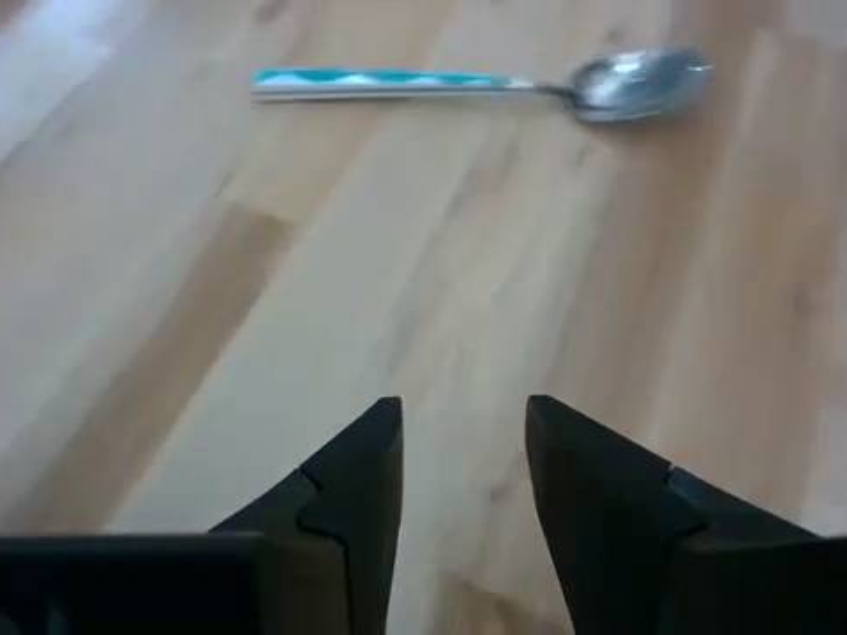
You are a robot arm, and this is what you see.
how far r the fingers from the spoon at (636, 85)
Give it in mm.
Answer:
156
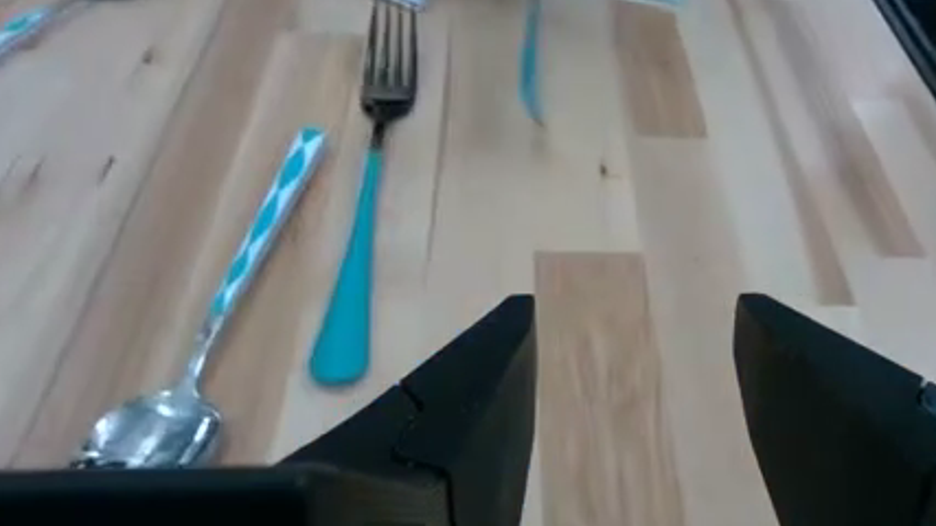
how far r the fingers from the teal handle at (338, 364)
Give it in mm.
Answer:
170
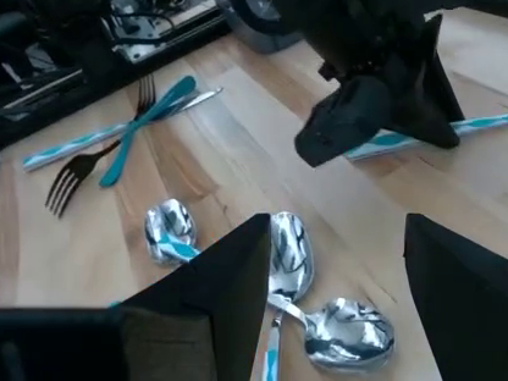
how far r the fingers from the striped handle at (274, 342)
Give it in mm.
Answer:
131
